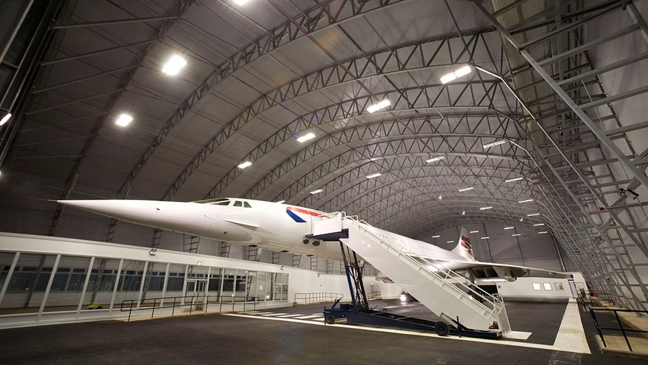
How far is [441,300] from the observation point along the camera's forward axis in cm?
742

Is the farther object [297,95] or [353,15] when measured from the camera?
[297,95]

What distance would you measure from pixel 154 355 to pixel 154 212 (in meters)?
3.14

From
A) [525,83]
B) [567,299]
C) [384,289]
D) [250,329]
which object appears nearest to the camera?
[525,83]

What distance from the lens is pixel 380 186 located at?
1142 inches

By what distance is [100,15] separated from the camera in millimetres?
11391

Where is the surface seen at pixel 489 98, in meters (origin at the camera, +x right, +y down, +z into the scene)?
(8.51, -4.31, 13.49)

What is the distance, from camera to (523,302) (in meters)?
22.8

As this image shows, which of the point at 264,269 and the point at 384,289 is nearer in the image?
the point at 264,269

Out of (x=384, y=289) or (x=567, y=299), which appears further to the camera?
(x=384, y=289)

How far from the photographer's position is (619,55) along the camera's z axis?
17.7 feet

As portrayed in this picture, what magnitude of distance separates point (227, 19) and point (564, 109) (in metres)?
12.6

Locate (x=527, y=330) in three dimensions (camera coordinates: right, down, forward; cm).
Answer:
(671, 486, 858)

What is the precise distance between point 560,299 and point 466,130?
21.7 metres

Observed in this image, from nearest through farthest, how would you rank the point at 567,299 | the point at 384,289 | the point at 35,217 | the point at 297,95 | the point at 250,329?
the point at 250,329
the point at 297,95
the point at 35,217
the point at 567,299
the point at 384,289

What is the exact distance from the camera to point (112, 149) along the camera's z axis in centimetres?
1728

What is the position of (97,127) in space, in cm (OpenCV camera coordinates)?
(-1346, -329, 1583)

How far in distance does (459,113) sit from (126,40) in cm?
1801

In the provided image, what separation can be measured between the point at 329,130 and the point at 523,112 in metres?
13.0

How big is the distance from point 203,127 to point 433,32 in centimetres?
1420

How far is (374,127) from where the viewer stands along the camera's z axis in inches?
765

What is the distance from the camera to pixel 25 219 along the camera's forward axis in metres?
16.3

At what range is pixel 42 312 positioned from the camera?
11.0 metres
